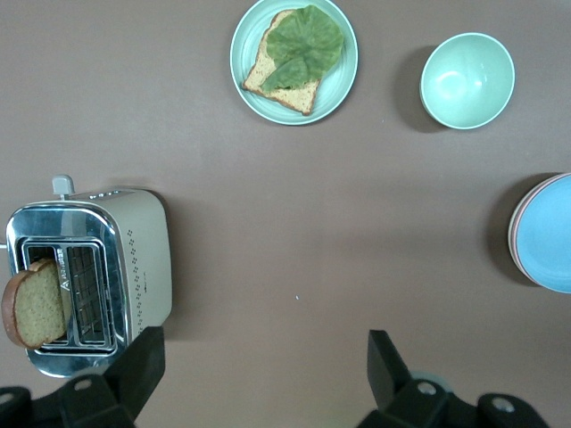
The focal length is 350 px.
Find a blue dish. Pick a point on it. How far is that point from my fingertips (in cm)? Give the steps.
Where the fingertips would meet: at (266, 348), depth: about 16.4 cm
Blue dish: at (549, 237), depth: about 57.3 cm
Ahead = object depth - fingertip depth = 57.3 - 16.4 = 40.9 cm
Right of the fingertips: about 44.6 cm
Down from the fingertips: about -2.9 cm
Total distance = sqrt(ahead^2 + right^2 + down^2) = sqrt(40.9^2 + 44.6^2 + (-2.9)^2) = 60.6 cm
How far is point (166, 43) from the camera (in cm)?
55.6
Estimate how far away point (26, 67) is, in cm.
57.0
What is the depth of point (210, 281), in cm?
63.1
